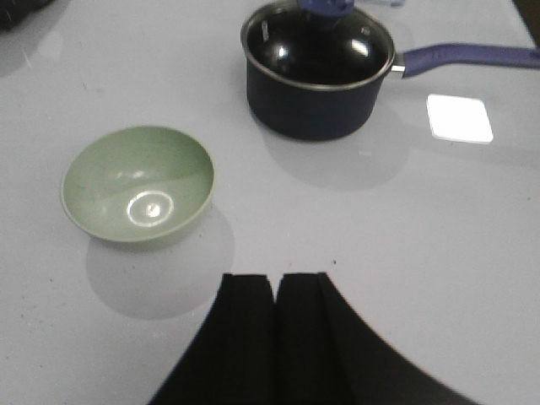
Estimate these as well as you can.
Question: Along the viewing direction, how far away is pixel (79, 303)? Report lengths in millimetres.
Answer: approximately 365 millimetres

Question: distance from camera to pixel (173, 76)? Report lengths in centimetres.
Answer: approximately 55.1 centimetres

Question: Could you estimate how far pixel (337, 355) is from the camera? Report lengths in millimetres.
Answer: approximately 81 millimetres

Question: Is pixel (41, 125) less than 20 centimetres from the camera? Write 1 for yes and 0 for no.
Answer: 0

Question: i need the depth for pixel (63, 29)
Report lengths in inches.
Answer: approximately 23.4 inches

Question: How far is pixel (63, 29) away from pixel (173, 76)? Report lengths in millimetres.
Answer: approximately 187 millimetres

